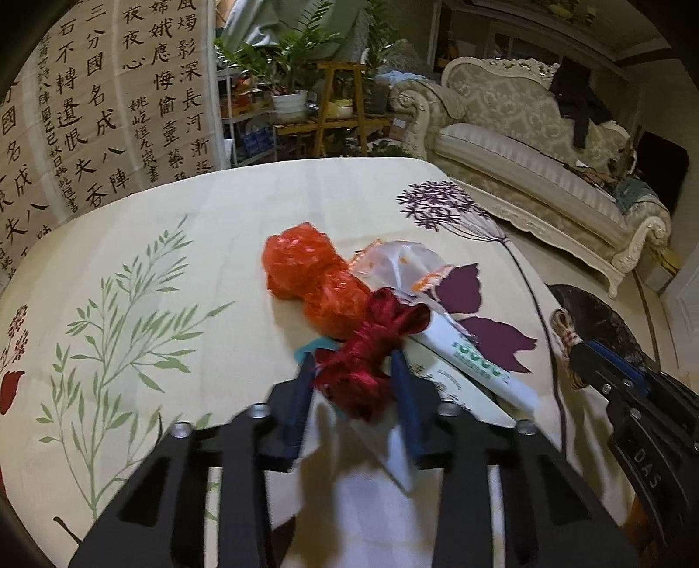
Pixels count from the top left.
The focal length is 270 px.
1. Say the depth of the spot at pixel <564, 313>. (in metres) Number only.
0.128
2. I want to know how far the spot at pixel <200, 247> is from the camera. (in metres) Number only.
0.205
3. How much distance separates the camera from the spot at pixel <391, 153>? (in metres) Number only.
1.301
4. Depth of the desk at <174, 218> from the viewer? (in metres) Number only.
0.236
5. Which has the larger distance to the camera, the spot at pixel <344, 413> or the spot at pixel <261, 304>?
spot at pixel <261, 304>
6. Camera-wise, the spot at pixel <436, 444> or the spot at pixel <180, 279>, which is closer?
spot at pixel <436, 444>
7. Work out how far the desk at <174, 218> is from the spot at pixel <261, 304>. (in metres) Number only.
0.174
